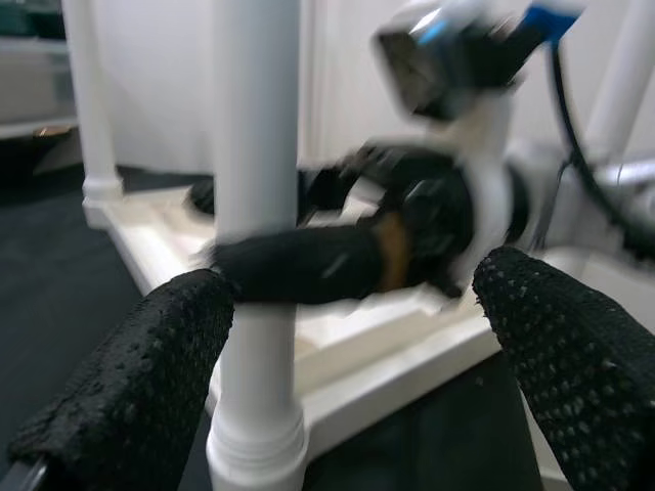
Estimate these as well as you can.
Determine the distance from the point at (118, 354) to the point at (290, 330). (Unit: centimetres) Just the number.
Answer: 12.9
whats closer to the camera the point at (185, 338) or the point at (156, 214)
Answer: point at (185, 338)
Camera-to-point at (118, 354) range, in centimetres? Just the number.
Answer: 6.3
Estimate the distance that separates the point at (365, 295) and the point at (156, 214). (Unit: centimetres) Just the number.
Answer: 40.8
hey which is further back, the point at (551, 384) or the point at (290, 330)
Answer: point at (290, 330)
